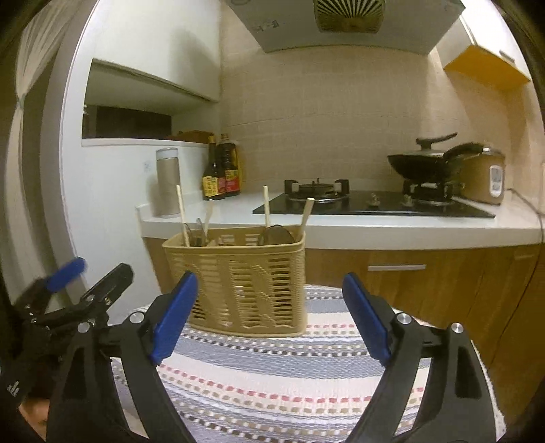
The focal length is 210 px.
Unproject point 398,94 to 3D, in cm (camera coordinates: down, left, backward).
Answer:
(-61.6, -61.1, -73.3)

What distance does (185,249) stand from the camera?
24.4cm

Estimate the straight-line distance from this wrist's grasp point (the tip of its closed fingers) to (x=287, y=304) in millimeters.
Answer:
142

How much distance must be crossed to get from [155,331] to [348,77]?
3.638ft

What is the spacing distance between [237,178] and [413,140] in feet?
2.846

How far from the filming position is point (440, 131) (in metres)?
0.712

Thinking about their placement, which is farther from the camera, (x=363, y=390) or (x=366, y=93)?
(x=366, y=93)

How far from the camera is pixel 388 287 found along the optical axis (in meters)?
0.414

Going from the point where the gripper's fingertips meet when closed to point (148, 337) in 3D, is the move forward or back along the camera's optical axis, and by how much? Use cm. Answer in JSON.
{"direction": "back", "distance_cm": 6.7}

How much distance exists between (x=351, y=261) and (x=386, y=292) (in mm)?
130

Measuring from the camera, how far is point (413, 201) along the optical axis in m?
0.560

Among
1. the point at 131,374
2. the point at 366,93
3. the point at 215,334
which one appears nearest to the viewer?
the point at 131,374

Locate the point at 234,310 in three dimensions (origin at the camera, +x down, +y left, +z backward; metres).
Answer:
(0.120, 0.051, -0.262)

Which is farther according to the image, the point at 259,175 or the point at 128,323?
the point at 259,175

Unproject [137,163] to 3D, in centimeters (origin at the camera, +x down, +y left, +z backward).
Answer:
(-18.0, 41.3, -53.3)

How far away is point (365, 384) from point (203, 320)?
0.800 feet

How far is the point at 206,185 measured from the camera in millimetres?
827

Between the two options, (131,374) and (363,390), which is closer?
(131,374)

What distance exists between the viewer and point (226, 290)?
0.253 meters

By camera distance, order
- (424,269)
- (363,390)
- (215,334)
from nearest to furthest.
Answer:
1. (363,390)
2. (215,334)
3. (424,269)

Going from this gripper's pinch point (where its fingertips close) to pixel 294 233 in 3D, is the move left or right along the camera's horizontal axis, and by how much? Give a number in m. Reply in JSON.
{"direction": "right", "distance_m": 0.030}

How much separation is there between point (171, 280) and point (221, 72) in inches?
42.67

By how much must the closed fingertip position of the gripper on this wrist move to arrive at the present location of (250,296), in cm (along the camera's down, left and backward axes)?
(5.7, 2.7, -12.2)

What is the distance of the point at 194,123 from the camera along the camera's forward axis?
1.031 m

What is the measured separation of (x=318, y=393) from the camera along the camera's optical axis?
17.0cm

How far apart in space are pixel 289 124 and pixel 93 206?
87.2 cm

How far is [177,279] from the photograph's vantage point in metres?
0.268
